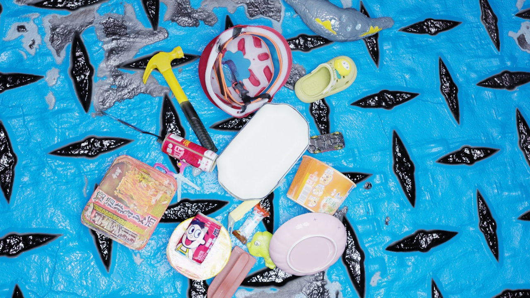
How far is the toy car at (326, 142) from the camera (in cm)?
101.3
